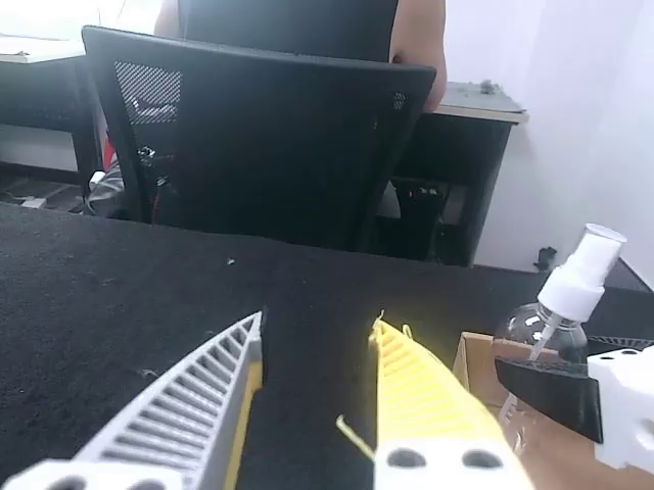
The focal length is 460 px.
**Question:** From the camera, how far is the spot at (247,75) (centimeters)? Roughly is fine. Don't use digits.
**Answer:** fifty-eight centimetres

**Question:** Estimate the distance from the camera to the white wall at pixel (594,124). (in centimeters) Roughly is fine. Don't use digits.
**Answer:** one hundred forty-six centimetres

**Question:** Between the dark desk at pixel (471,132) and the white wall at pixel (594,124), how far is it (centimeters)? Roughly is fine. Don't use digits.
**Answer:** thirty-eight centimetres

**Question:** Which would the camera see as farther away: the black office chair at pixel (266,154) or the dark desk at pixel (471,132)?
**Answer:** the dark desk

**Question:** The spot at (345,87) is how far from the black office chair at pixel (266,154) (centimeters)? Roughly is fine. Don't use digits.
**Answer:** fifteen centimetres

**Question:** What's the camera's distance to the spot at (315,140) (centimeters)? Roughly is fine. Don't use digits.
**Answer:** sixty-five centimetres

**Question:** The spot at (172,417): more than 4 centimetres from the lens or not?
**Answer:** yes

